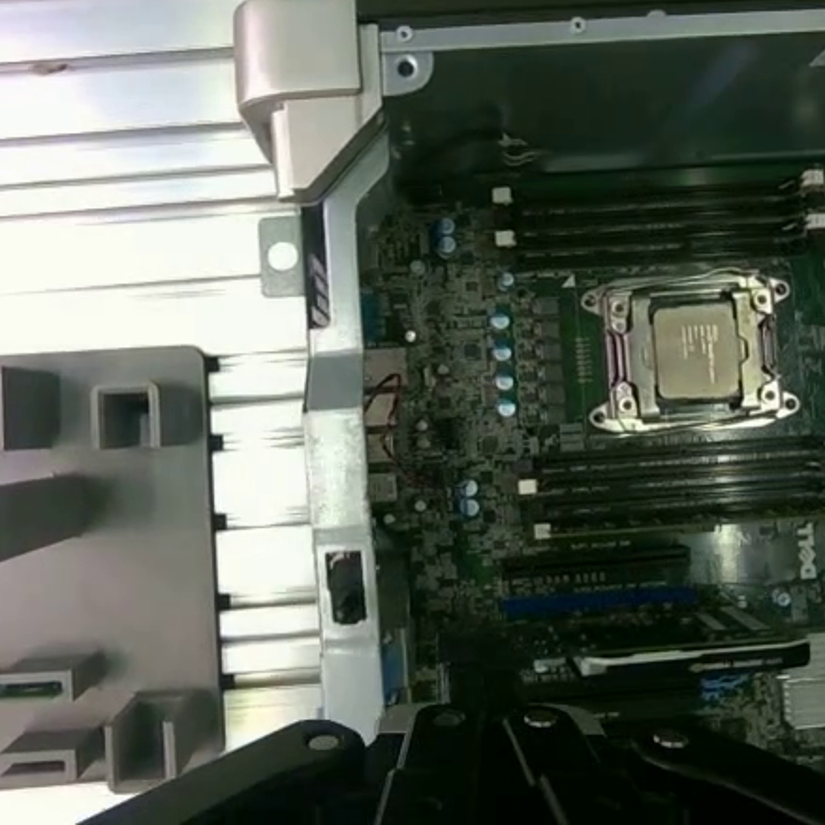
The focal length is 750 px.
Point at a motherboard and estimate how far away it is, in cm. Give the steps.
Pixel: (671, 410)
Edges: (662, 183), (689, 712)
Size in pixels = sqrt((689 - 662)^2 + (712 - 183)^2) = 530 px
Actual size ≈ 25.5 cm
Depth = focal length * actual size / size in pixels = 750 * 25.5 / 530 = 36.1 cm
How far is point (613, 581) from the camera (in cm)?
35.5
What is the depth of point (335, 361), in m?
0.220
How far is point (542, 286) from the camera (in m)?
0.361
